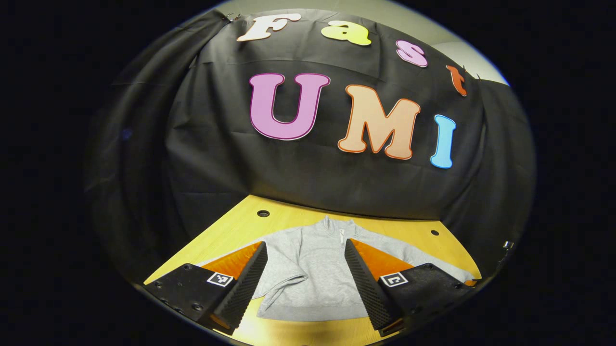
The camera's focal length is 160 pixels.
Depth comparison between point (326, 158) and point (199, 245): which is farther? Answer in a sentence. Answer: From the camera's viewpoint, the farther of point (326, 158) and point (199, 245) is point (326, 158).
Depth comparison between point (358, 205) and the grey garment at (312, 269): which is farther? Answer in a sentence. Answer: From the camera's viewpoint, the farther of point (358, 205) and the grey garment at (312, 269) is point (358, 205).
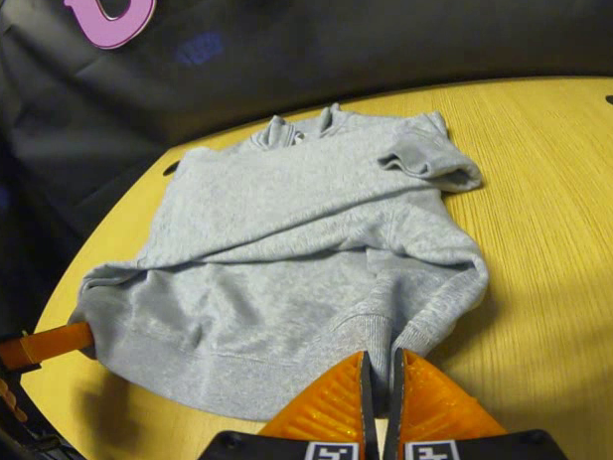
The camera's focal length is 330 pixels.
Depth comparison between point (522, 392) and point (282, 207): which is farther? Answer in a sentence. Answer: From the camera's viewpoint, the farther of point (522, 392) and point (282, 207) is point (282, 207).
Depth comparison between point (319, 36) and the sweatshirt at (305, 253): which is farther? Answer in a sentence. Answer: From the camera's viewpoint, the farther of point (319, 36) and the sweatshirt at (305, 253) is point (319, 36).
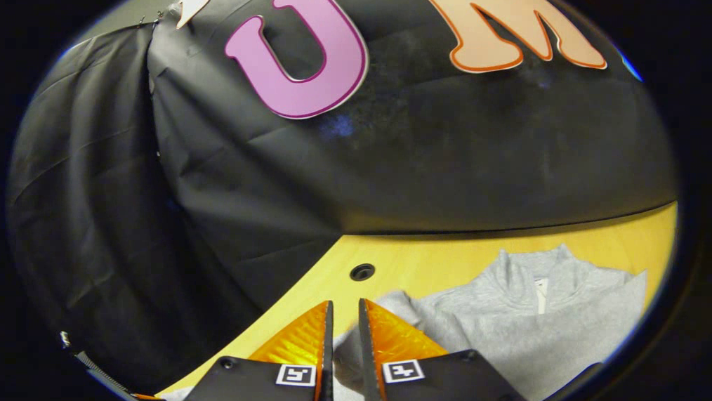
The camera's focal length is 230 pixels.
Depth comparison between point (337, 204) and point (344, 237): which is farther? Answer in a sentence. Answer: From the camera's viewpoint, the farther of point (337, 204) and point (344, 237) is point (344, 237).
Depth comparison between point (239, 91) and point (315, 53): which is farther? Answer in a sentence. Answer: From the camera's viewpoint, the farther of point (239, 91) and point (315, 53) is point (239, 91).
